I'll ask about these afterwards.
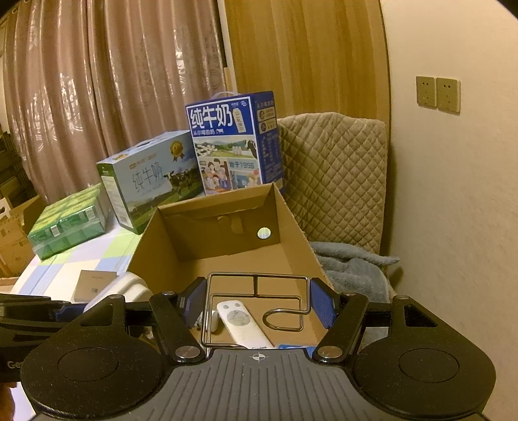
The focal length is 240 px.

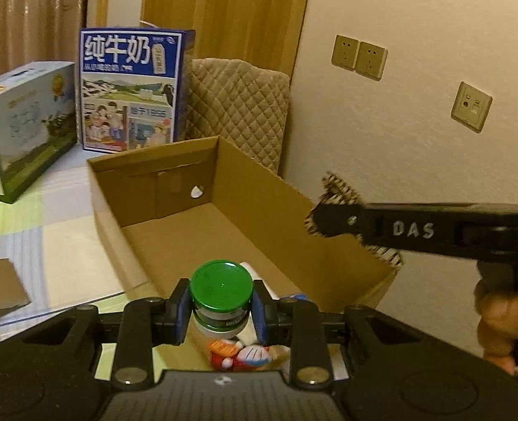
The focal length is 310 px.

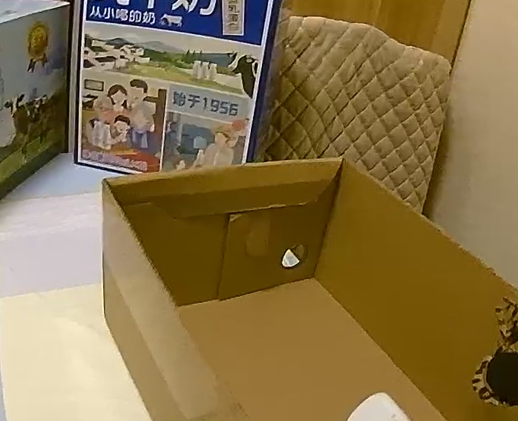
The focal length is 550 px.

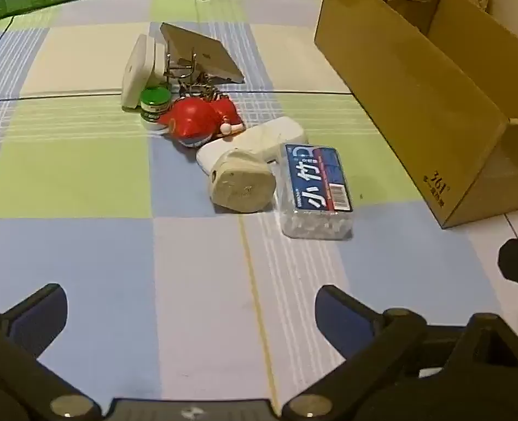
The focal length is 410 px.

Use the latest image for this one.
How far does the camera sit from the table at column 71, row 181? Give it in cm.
32.4 centimeters

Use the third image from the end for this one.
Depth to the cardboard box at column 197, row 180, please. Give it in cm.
49.7 centimeters

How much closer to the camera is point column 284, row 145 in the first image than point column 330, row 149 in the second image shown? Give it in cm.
25.2 centimeters

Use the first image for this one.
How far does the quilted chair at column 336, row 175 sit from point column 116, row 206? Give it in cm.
64.3 centimeters

